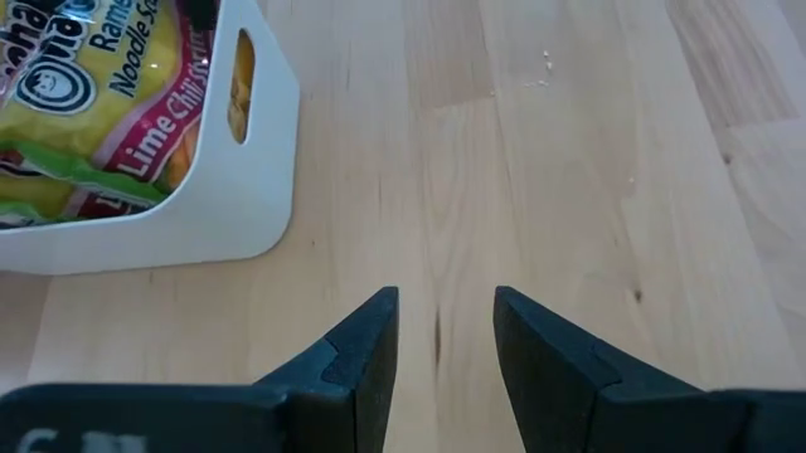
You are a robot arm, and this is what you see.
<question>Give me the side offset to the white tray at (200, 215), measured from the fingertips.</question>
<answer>Left by 9.3 centimetres.</answer>
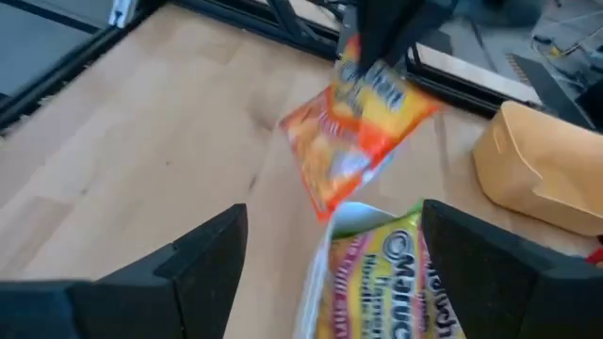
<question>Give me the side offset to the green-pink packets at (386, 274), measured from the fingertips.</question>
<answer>Right by 4.3 centimetres.</answer>
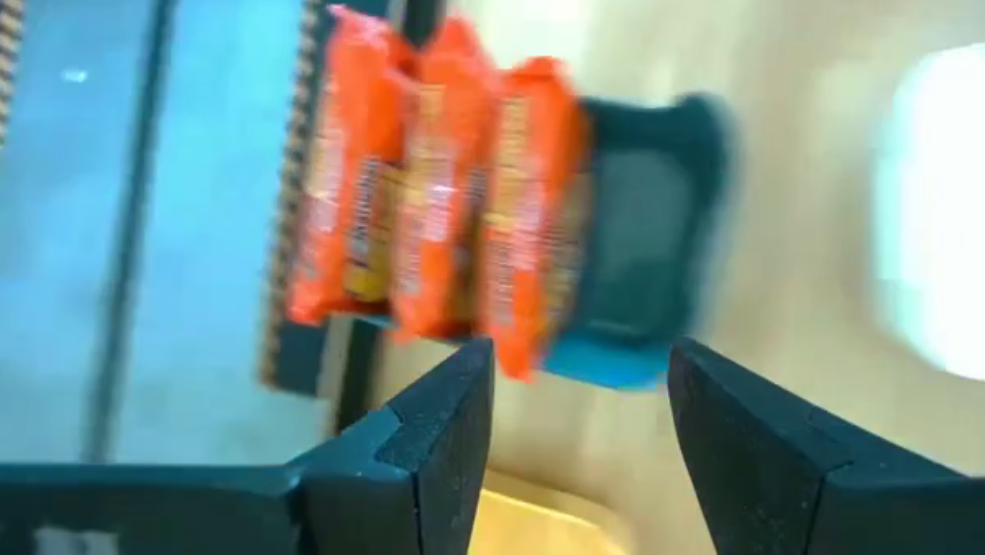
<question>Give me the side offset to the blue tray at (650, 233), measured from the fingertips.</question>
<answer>Right by 6.1 centimetres.</answer>
